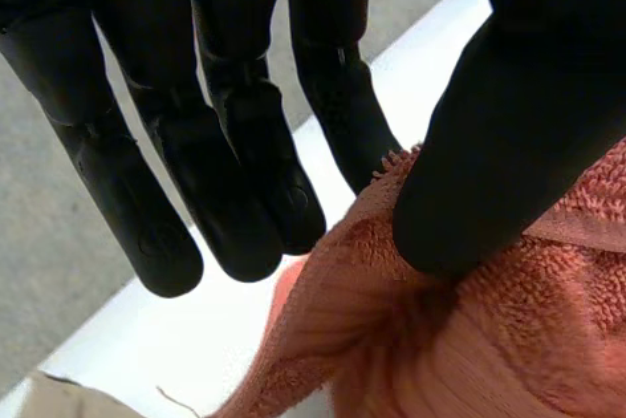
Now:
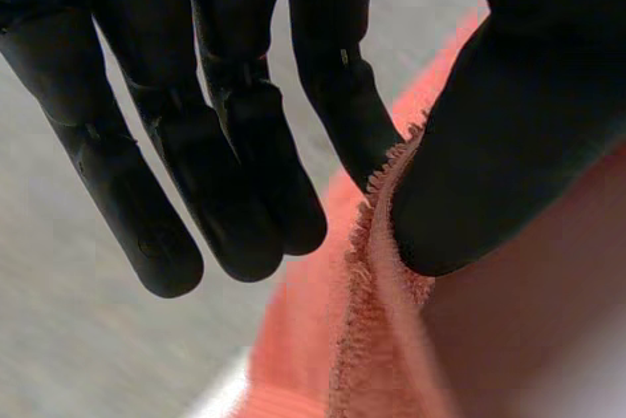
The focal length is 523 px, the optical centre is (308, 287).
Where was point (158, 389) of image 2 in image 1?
[9, 326]
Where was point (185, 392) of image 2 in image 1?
[42, 331]
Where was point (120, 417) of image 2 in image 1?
out of view
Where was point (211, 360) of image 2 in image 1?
[76, 297]
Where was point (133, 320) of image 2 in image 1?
out of view
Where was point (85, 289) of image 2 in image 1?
out of view
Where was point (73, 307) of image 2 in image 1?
out of view
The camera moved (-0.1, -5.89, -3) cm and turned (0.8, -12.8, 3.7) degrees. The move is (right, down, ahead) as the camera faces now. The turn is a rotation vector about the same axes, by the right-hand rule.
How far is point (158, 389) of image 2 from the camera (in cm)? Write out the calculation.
Same point in image 1: (9, 326)
Lens distortion: small
Without the rotation = (9, 326) rotated by (-0.8, 12.8, -3.7) degrees = (151, 343)
Disparity in y = 343 − 389 = -46 px
Pixels from centre = 343 − 287 = 56 px
Depth = (focal length × move down − pixels from centre × move ahead) ÷ disparity = (523 × (-5.89) − 56 × (-3)) ÷ (-46) = (-3080.47 − (-168)) ÷ (-46) = -2912.47 ÷ (-46) = 63.3 cm
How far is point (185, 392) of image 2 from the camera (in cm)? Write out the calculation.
Same point in image 1: (42, 331)
Lens distortion: small
Without the rotation = (42, 331) rotated by (-0.8, 12.8, -3.7) degrees = (179, 347)
Disparity in y = 347 − 392 = -45 px
Pixels from centre = 347 − 287 = 60 px
Depth = (focal length × move down − pixels from centre × move ahead) ÷ disparity = (523 × (-5.89) − 60 × (-3)) ÷ (-45) = (-3080.47 − (-180)) ÷ (-45) = -2900.47 ÷ (-45) = 64.5 cm
